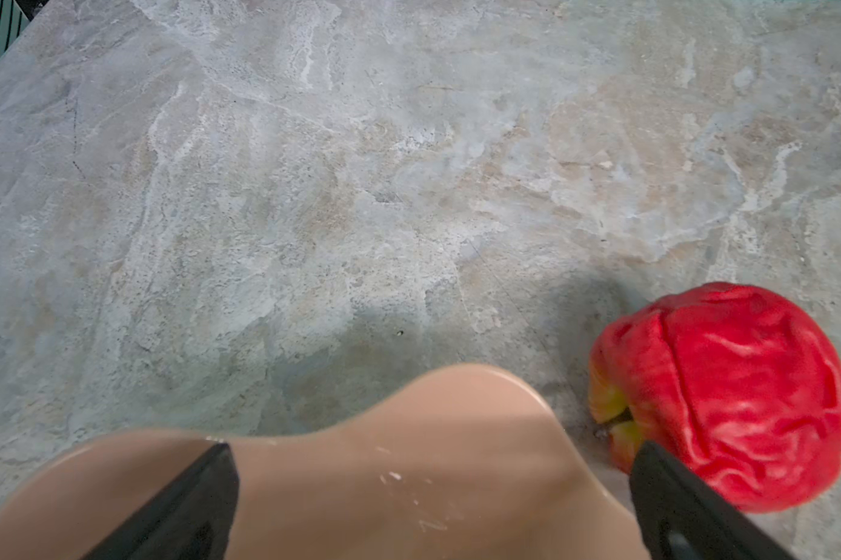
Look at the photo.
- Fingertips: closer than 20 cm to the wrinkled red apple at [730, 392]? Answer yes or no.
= yes
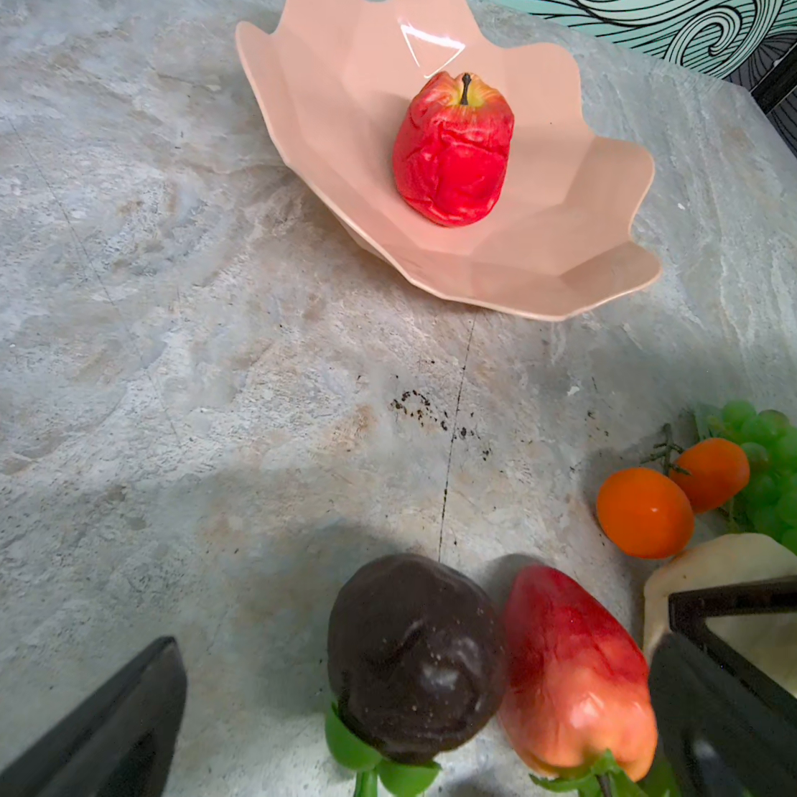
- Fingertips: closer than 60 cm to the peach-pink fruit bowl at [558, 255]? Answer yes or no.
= yes
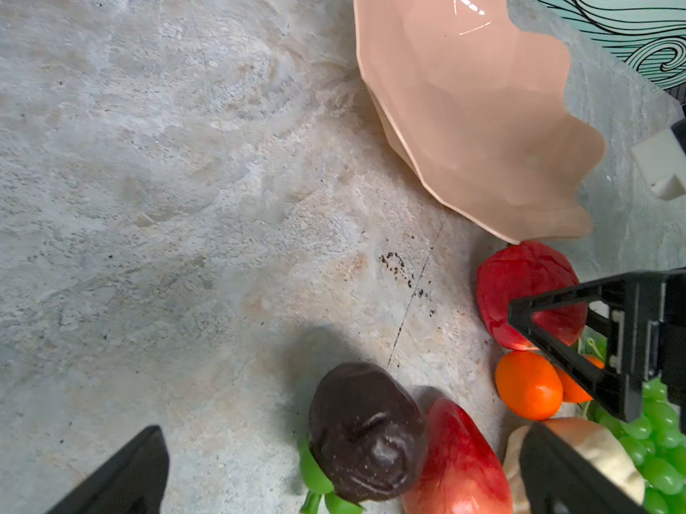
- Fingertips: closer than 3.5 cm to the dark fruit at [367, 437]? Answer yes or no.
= no
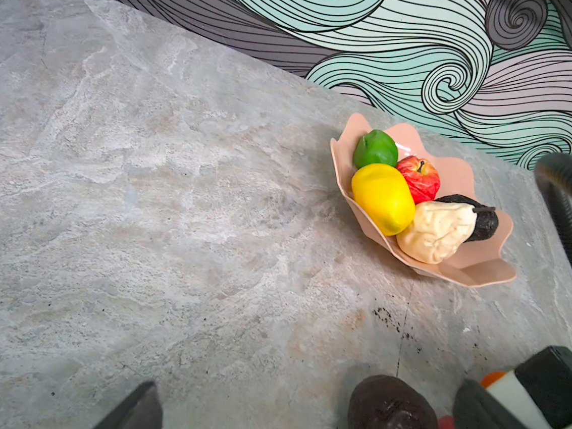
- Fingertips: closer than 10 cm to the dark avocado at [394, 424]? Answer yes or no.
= no
